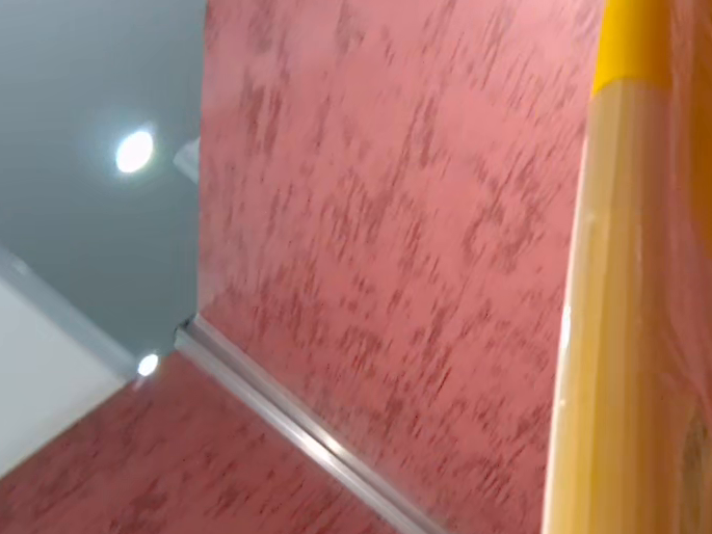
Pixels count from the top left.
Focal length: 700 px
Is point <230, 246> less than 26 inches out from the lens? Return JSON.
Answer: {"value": false}
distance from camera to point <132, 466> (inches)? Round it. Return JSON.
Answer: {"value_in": 38}
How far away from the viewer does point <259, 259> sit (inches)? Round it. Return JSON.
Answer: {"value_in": 35}
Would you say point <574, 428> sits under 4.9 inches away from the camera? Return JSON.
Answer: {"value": true}
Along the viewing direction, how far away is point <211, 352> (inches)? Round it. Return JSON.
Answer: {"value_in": 42}
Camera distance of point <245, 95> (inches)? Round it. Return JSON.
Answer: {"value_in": 29}
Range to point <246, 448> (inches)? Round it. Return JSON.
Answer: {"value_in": 40}
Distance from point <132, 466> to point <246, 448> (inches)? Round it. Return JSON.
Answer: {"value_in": 5}
